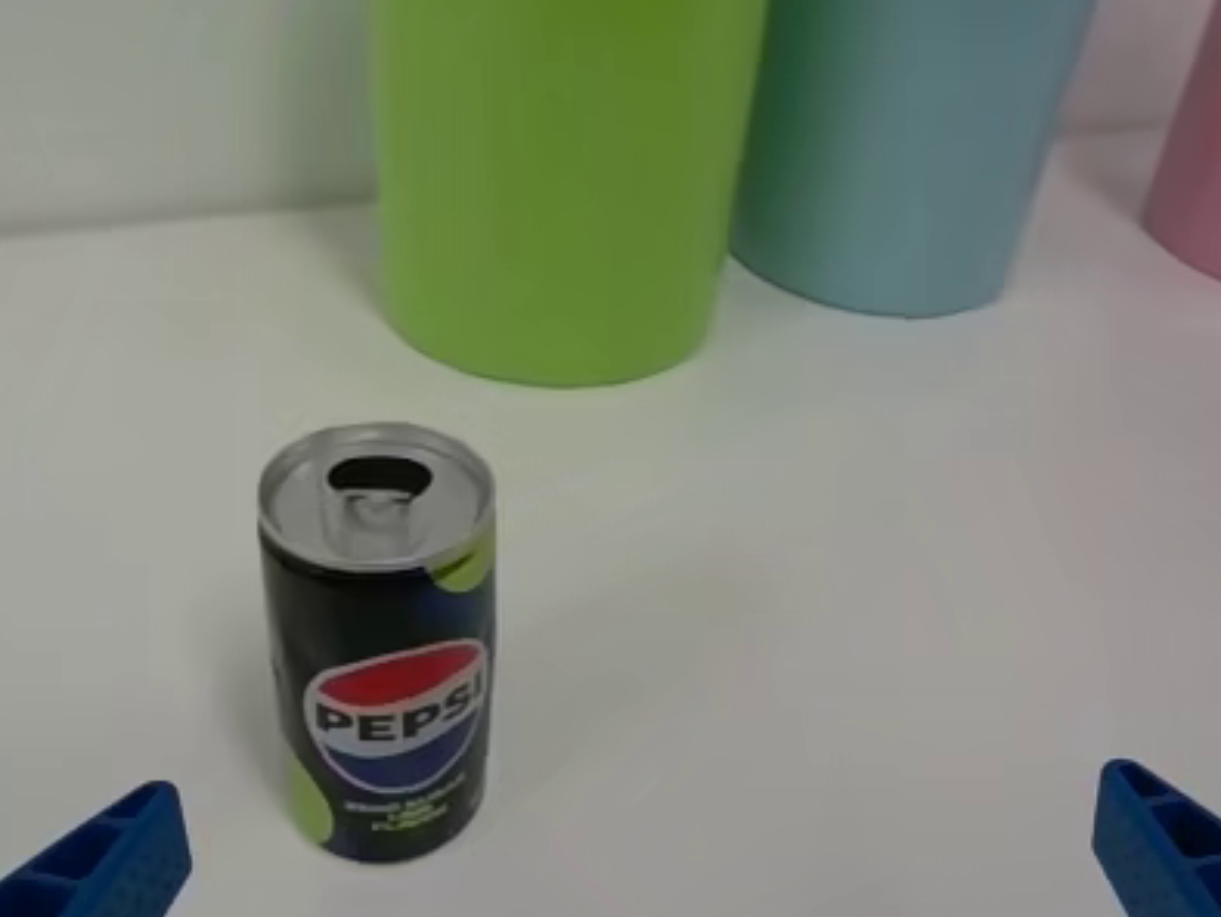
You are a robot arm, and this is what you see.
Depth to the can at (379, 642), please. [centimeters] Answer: Approx. 26.3 cm
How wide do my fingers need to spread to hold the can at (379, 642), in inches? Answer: Approx. 2.0 in
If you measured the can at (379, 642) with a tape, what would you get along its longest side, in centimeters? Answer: Approx. 11.0 cm
